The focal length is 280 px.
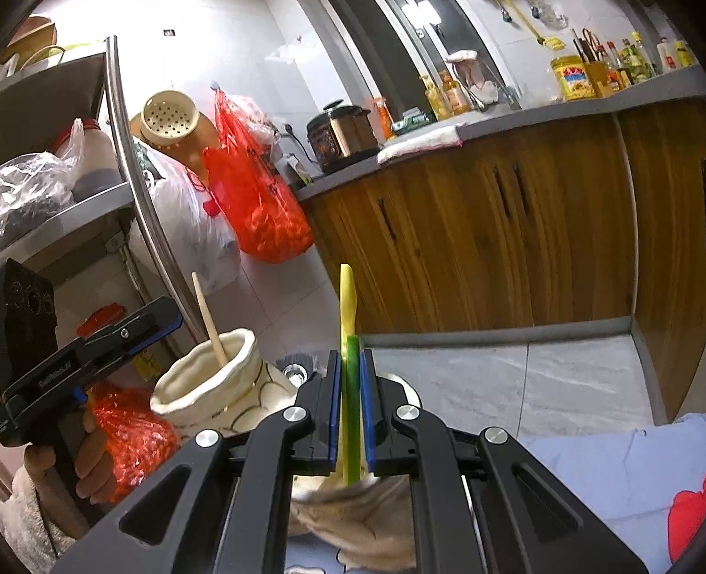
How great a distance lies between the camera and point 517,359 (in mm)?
869

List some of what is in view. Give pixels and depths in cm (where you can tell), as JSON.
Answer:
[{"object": "metal shelf rack", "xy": [123, 143]}, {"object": "jar", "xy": [214, 380], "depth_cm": 12.1}, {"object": "red bag", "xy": [256, 211], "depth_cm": 82.4}, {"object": "patterned cloth", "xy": [626, 472]}, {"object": "yellow-green plastic utensil", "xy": [349, 339]}]

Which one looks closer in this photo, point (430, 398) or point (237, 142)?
point (237, 142)

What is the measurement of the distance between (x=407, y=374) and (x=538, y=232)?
0.717 metres

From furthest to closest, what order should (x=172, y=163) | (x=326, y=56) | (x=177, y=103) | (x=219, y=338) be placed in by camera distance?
(x=326, y=56)
(x=177, y=103)
(x=172, y=163)
(x=219, y=338)

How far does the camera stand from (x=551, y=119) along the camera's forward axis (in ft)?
1.667

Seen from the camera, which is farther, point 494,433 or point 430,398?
point 430,398

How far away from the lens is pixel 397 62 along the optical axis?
1193 mm

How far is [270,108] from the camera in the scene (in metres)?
1.043

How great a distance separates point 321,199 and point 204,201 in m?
0.494

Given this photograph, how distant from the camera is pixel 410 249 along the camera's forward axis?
96.6cm

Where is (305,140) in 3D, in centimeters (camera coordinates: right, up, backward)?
(-22.0, 68.6, -118.3)

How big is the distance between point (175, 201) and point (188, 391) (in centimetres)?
51.1

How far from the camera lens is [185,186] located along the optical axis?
23.25 inches

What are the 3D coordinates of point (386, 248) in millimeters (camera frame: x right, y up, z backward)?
(121, 140, -1013)

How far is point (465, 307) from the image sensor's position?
3.156 feet

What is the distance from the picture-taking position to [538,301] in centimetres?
79.6

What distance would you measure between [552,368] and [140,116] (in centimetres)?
155.2
